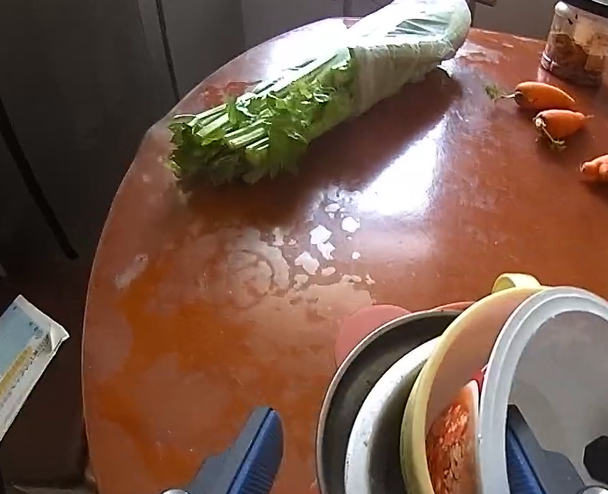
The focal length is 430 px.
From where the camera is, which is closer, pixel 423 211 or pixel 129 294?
pixel 129 294

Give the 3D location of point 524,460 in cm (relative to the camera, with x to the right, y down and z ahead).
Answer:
(4.8, 4.8, 7.8)

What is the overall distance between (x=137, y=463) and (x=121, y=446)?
0.049ft

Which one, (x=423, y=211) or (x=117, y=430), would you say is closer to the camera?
(x=117, y=430)

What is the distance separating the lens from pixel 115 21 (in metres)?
0.705

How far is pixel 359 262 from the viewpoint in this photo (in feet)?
0.940

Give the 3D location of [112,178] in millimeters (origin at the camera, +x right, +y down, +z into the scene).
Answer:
(-494, -184, 1010)

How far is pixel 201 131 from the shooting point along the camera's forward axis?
33.8 cm

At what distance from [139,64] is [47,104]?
0.283 meters

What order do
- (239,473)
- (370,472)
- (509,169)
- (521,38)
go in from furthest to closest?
(521,38) > (509,169) > (370,472) > (239,473)

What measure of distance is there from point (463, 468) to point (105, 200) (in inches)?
45.31

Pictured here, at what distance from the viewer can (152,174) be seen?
0.381 m

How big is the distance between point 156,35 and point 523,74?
687 mm

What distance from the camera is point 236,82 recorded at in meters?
0.503

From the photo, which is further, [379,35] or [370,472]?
[379,35]

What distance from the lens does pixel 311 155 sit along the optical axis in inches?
14.86

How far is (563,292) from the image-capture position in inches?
4.64

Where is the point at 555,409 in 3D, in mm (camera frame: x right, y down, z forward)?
(97, 63, 138)

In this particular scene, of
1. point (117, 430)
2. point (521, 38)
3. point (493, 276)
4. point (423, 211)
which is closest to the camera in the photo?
point (117, 430)

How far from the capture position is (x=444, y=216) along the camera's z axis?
313mm

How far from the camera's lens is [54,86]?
2.667ft

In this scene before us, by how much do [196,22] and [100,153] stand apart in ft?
1.274

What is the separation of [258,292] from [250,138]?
122 millimetres
